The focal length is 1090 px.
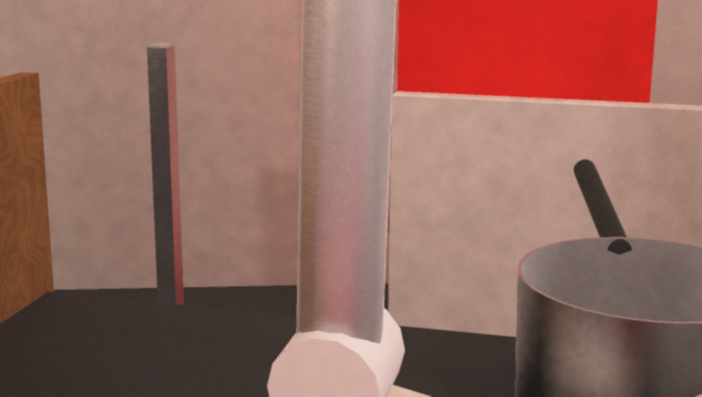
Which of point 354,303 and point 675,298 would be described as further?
point 675,298

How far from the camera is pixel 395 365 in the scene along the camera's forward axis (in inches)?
24.95

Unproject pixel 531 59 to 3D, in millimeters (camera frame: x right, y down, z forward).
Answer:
(373, -287, 2260)

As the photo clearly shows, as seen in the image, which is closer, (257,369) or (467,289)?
(257,369)

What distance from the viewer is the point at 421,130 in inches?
83.82

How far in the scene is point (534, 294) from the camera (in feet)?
2.659

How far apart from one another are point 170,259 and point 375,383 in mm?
1443

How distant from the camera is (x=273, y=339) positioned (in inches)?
39.81

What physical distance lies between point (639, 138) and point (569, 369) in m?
1.322

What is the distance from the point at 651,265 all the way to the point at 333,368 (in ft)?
1.428

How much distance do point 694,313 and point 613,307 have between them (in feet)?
0.220

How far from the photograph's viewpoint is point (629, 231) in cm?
208.3

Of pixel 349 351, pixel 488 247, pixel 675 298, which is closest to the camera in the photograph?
pixel 349 351

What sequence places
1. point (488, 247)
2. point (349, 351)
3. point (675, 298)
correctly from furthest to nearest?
1. point (488, 247)
2. point (675, 298)
3. point (349, 351)

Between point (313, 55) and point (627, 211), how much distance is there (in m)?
1.604

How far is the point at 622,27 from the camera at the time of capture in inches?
86.62

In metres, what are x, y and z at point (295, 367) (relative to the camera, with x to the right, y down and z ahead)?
(-0.030, 0.093, 0.602)

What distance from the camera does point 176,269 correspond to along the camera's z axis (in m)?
2.008

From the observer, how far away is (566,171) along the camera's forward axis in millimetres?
2082

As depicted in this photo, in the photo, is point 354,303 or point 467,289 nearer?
point 354,303

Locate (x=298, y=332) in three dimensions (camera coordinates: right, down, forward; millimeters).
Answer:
(-30, 76, 619)

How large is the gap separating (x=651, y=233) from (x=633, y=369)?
1.365 metres

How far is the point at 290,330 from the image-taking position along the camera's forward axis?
1033mm
